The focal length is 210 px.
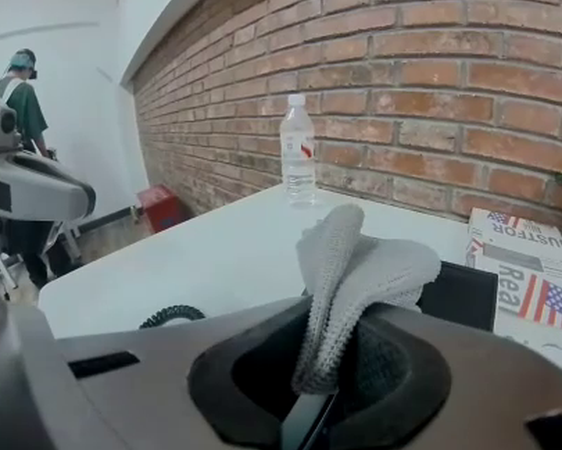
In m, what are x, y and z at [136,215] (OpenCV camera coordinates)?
(-1.715, -0.062, 2.346)

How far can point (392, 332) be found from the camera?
0.066 meters

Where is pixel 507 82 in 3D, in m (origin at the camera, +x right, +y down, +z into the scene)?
(0.350, -0.218, 0.161)

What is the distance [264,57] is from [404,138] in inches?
18.04

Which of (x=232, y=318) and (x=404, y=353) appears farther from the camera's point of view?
(x=232, y=318)

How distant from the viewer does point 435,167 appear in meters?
0.314

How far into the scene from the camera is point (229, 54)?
588 millimetres

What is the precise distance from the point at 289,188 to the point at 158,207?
42.21 inches

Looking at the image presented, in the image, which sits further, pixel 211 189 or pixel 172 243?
pixel 211 189

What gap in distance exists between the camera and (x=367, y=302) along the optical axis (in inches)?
3.27

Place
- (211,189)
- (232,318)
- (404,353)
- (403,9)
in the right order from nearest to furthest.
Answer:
(404,353) < (232,318) < (403,9) < (211,189)

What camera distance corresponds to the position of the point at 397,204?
40.1 cm

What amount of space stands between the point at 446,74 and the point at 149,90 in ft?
6.292

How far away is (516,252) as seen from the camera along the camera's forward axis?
0.173 m

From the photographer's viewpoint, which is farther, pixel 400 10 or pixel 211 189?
pixel 211 189

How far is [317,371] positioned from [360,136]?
0.431 meters

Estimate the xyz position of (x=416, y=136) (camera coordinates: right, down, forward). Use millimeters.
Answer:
(251, -162, 314)

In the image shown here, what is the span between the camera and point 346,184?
473 millimetres

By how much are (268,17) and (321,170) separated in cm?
46.8

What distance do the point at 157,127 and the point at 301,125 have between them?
1.532 meters

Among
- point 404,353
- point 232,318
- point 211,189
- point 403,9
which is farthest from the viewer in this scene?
point 211,189

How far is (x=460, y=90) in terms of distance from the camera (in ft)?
0.736

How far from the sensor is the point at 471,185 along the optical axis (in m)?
0.277
